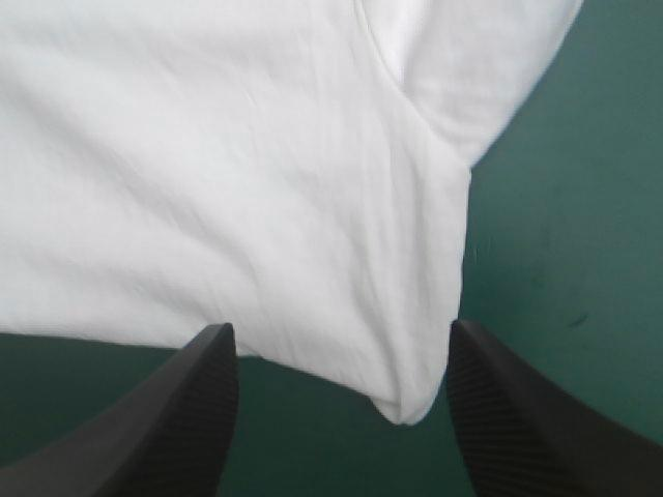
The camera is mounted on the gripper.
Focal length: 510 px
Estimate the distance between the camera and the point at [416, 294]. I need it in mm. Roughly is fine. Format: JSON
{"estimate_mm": 204}
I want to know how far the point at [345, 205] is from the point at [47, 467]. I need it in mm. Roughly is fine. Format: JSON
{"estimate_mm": 152}
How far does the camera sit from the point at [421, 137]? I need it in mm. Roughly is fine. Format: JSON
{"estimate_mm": 199}
